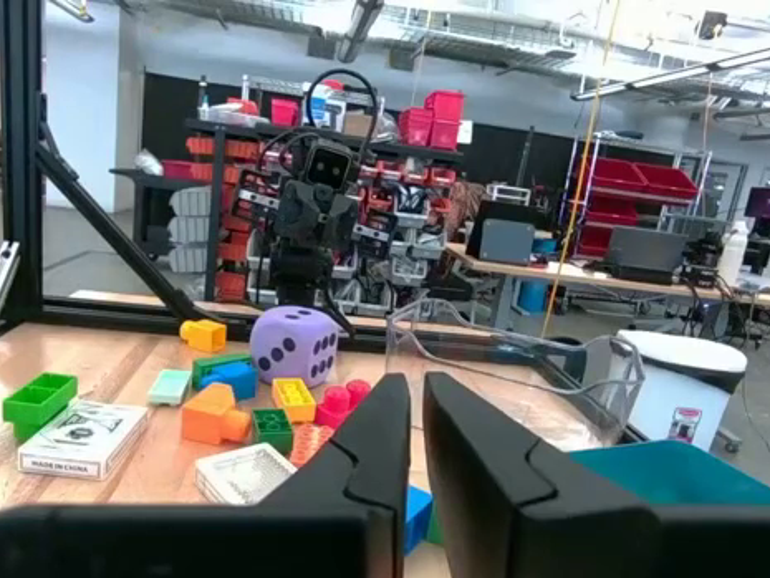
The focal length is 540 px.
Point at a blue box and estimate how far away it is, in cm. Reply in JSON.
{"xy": [418, 529], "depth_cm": 38.0}
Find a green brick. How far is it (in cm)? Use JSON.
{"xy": [270, 419], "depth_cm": 49.9}
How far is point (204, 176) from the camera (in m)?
2.75
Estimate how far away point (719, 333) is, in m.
2.73
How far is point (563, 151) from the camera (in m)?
5.13
